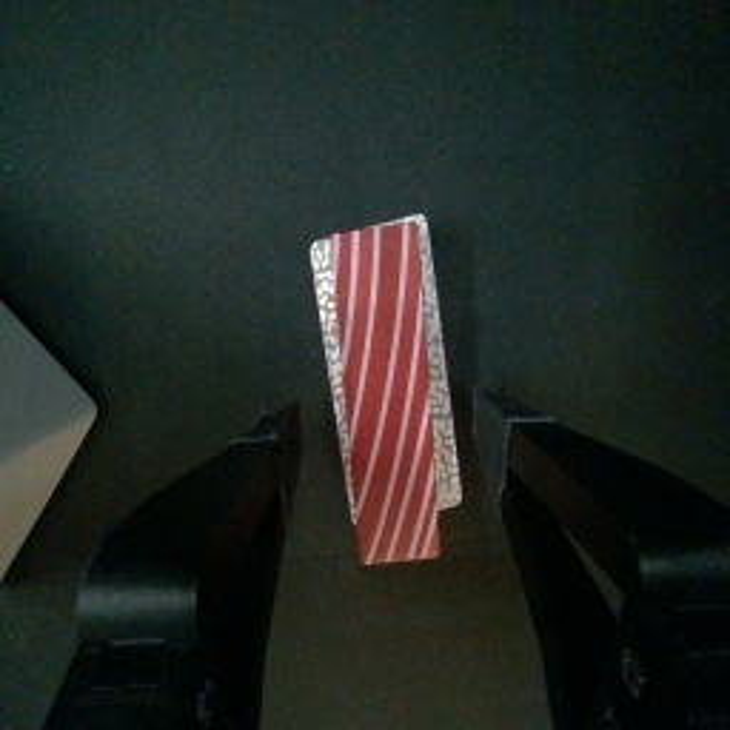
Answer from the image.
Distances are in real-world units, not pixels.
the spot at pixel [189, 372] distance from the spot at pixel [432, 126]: 11 cm
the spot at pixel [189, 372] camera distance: 17 cm
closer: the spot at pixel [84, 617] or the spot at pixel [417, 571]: the spot at pixel [84, 617]
